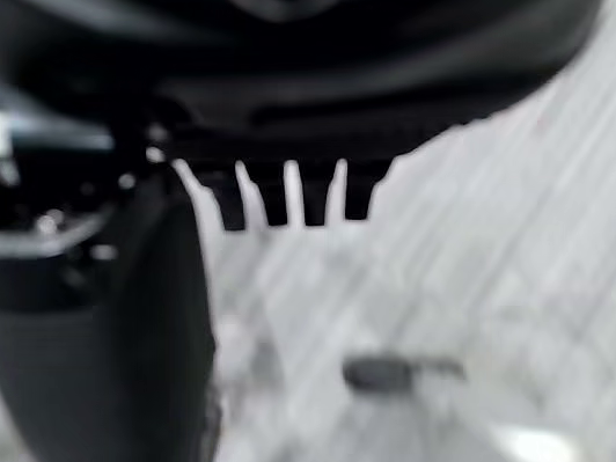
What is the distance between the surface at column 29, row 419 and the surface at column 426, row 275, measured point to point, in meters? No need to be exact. Approximately 0.65 m
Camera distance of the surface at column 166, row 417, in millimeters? Approximately 81 mm
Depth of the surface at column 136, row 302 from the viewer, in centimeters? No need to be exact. Approximately 7 cm
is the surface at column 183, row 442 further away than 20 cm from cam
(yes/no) No
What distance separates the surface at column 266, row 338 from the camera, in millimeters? Approximately 705 mm
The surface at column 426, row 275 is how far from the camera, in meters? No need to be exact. Approximately 0.66 m
